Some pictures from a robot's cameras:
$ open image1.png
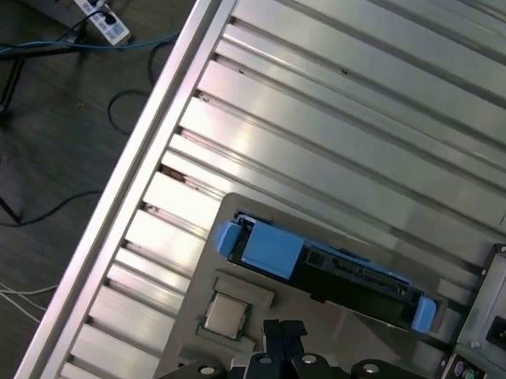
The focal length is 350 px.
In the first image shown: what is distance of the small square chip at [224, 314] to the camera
about 0.312 meters
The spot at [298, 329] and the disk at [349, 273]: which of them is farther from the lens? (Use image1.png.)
the disk at [349, 273]
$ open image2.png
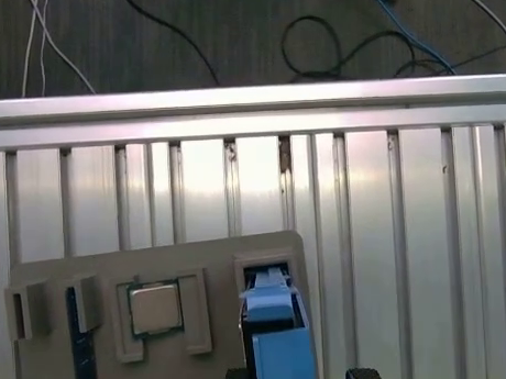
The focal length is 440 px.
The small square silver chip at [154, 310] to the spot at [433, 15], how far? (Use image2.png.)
about 1.201 meters
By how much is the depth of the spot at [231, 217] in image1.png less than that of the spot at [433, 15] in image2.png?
0.874 meters
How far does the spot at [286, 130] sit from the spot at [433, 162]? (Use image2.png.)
about 0.111 meters
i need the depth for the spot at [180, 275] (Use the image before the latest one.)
about 0.332 meters
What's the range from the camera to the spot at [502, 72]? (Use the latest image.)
about 1.186 meters
